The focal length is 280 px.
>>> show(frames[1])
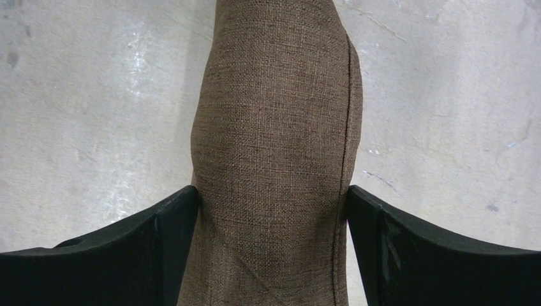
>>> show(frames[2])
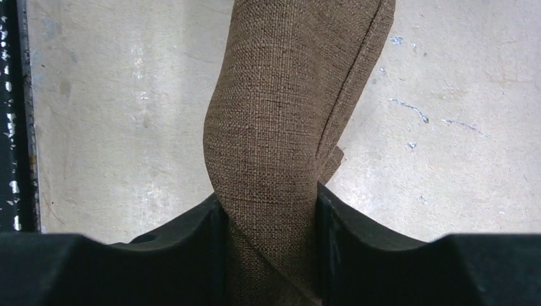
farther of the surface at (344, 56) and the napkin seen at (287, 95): The surface at (344, 56).
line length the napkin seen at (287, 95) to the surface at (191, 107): 9 cm.
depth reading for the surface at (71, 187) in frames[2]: 16 cm.
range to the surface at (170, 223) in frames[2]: 9 cm.
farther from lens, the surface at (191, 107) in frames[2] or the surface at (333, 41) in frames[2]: The surface at (191, 107) in frames[2].
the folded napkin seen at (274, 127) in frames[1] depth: 12 cm.
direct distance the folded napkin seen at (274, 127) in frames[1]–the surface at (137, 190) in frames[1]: 11 cm.
